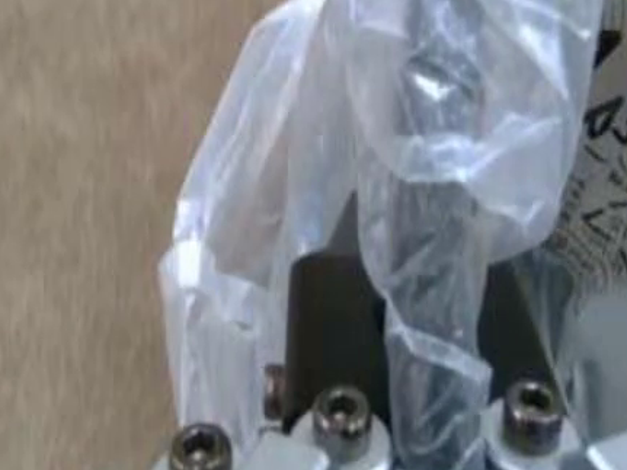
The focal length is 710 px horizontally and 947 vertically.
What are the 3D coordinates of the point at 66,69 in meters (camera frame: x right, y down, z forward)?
(-0.144, -0.072, 0.416)

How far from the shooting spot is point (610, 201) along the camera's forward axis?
0.261 meters

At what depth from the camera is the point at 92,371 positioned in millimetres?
363

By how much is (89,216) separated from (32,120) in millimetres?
58

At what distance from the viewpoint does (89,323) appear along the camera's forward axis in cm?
37.1

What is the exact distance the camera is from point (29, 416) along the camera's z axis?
1.163ft

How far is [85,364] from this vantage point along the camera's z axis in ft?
1.194

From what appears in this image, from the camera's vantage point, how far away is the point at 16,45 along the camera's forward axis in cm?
41.8

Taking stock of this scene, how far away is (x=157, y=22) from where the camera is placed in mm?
429

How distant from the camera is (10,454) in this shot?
0.348 m

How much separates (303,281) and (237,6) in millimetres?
333

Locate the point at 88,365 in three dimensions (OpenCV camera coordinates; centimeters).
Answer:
(-11.5, 5.0, 36.4)

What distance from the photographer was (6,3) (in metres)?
0.427

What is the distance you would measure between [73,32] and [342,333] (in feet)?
1.173

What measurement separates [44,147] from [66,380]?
0.103 m

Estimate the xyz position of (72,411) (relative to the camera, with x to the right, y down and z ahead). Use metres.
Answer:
(-0.121, 0.066, 0.357)
